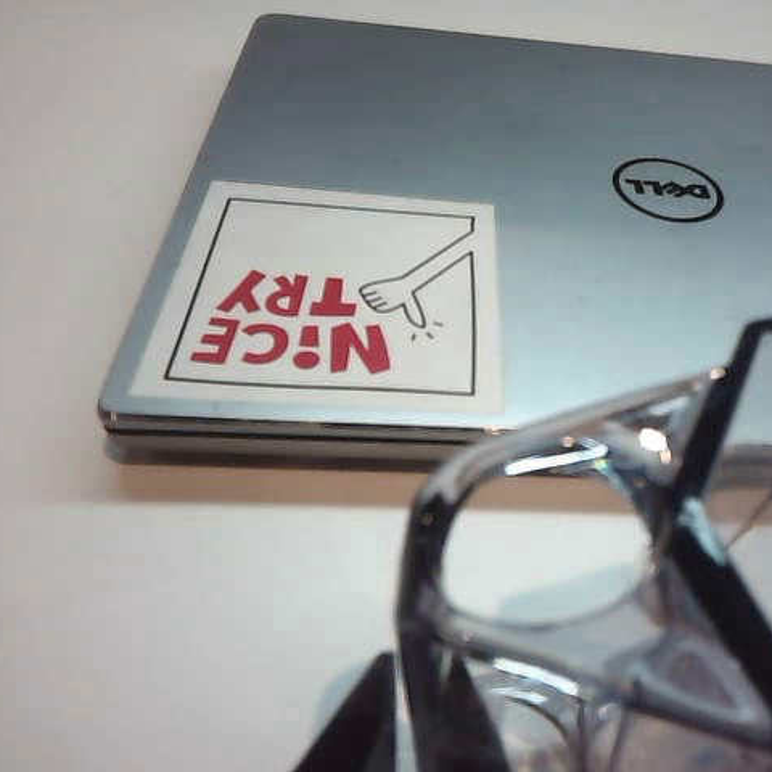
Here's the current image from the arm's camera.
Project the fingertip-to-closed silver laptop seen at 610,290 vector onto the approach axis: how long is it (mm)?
143 millimetres forward.
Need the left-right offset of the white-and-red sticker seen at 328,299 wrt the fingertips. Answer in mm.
Best guess: 38 millimetres left.
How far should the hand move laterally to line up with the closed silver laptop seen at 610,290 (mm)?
For the closed silver laptop seen at 610,290: 43 millimetres right.
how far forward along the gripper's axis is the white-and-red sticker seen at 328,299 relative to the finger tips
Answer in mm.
124 millimetres ahead.
